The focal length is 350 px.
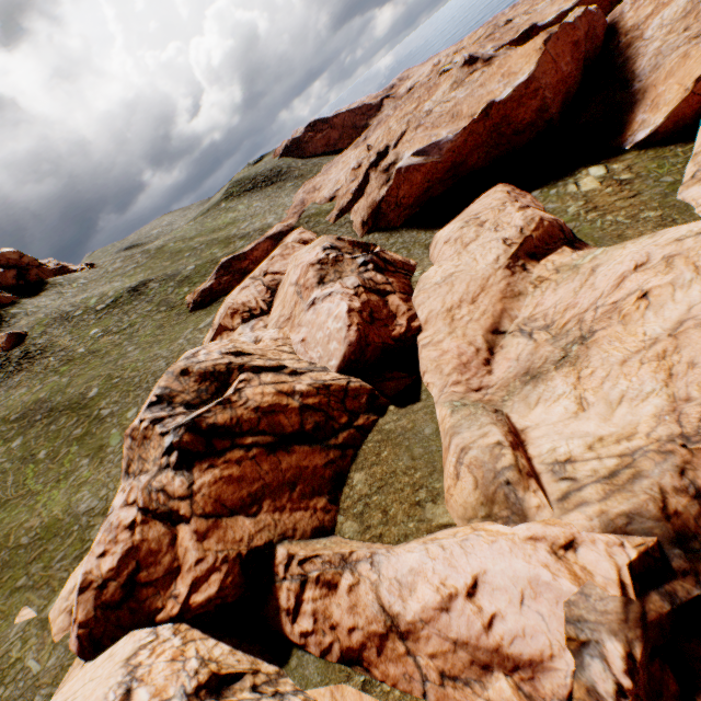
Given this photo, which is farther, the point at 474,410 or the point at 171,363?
the point at 171,363

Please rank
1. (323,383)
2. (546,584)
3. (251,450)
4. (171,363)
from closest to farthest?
1. (546,584)
2. (251,450)
3. (323,383)
4. (171,363)

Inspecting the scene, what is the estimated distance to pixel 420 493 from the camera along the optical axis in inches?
653

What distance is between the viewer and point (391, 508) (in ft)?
54.3

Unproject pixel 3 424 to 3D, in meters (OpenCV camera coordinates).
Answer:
(-33.38, 7.12, 33.75)

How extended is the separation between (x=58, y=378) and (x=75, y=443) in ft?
43.9

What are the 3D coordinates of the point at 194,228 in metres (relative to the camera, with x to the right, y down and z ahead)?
(-29.31, -22.93, 65.81)

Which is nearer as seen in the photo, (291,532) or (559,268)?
(291,532)

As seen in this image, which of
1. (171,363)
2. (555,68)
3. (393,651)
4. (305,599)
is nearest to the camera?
(393,651)

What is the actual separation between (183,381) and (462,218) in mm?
26021

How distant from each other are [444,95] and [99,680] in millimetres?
68997

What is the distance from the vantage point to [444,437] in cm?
1770

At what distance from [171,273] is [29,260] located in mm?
28244

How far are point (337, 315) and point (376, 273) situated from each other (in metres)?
5.56

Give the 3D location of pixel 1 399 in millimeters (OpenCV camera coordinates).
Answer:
(-37542, 5245, 37719)

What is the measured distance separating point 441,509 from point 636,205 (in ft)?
91.2

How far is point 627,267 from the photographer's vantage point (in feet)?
52.6

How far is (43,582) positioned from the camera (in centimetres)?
1961

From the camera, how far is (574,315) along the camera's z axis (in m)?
17.7

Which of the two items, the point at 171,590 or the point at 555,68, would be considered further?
the point at 555,68

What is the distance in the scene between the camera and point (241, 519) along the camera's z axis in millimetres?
15727

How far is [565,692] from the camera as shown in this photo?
972cm

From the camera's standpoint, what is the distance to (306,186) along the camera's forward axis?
192 feet
